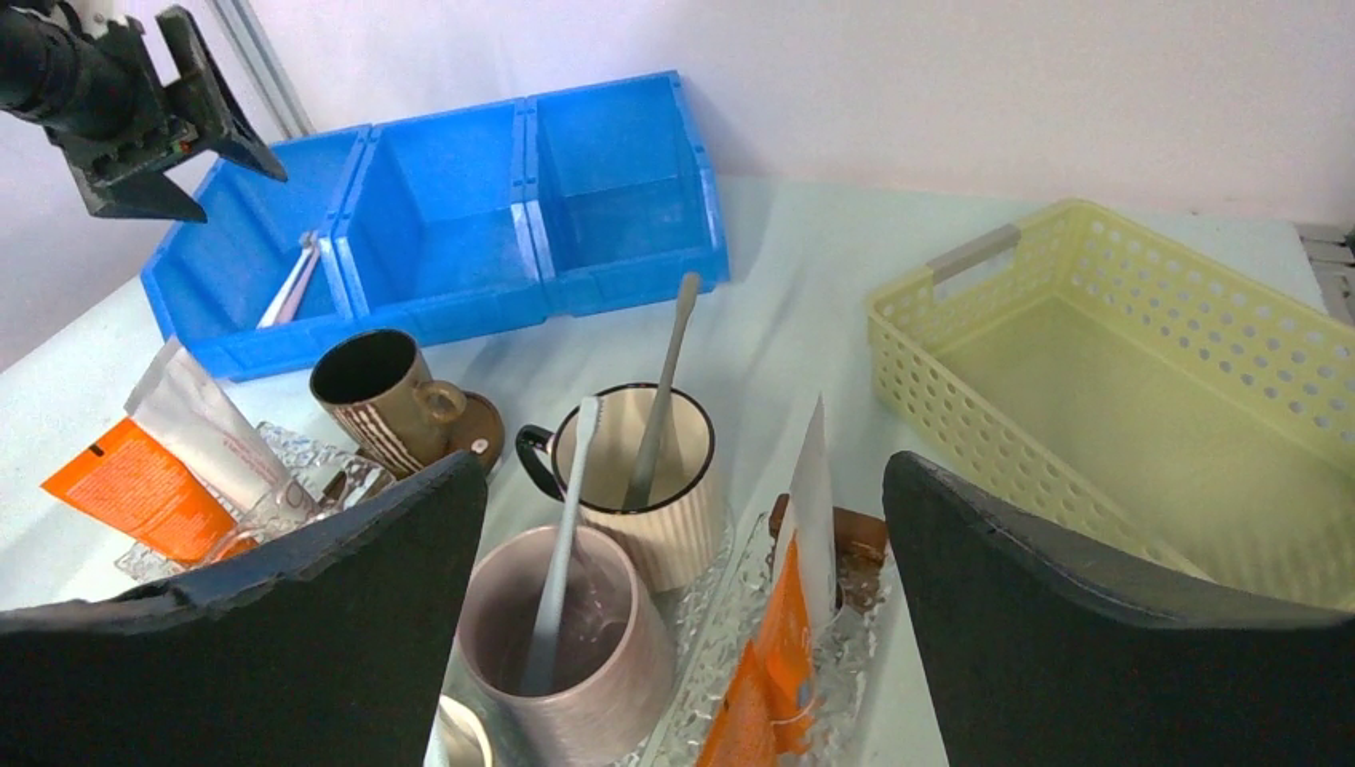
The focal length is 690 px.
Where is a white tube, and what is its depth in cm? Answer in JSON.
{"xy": [181, 408], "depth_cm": 32.7}
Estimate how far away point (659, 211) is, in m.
0.699
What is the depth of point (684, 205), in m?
0.699
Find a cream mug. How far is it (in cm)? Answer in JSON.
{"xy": [670, 531], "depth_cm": 35.6}
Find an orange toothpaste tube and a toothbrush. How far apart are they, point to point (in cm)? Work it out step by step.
Orange toothpaste tube: at (125, 480), depth ≈ 31.2 cm
Toothbrush: at (539, 675), depth ≈ 34.5 cm
Difference across the image ≈ 21.0 cm
Depth difference = 34.5 - 31.2 = 3.3 cm
Straight-line distance = sqrt(difference across the image^2 + depth difference^2) = sqrt(21.0^2 + 3.3^2) = 21.3 cm
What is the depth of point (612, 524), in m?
0.348
